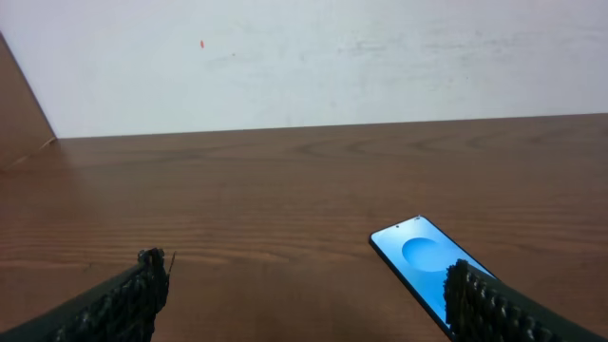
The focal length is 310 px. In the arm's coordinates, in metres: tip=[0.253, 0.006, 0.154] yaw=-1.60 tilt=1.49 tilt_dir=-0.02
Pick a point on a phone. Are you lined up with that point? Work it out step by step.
Phone: pixel (414, 247)
Going straight down, the gripper lands: below the picture
Error right in the picture ~ 0.103 m
Error up in the picture ~ 0.166 m
Picture right, in the arm's axes = (cos(yaw), sin(yaw)) = (cos(-1.60), sin(-1.60)) = (-0.029, -1.000)
Picture up, in the arm's axes = (-sin(yaw), cos(yaw)) = (1.000, -0.029)
Move = error right * picture right + error up * picture up = 0.103 * (-0.029, -1.000) + 0.166 * (1.000, -0.029) = (0.163, -0.108) m
New position = tip + move = (0.253, 0.006) + (0.163, -0.108) = (0.416, -0.102) m
Distance to move = sqrt(0.163**2 + (-0.108)**2) = 0.196 m
Lined up (within 0.02 m)? 0.196 >= 0.02, so no
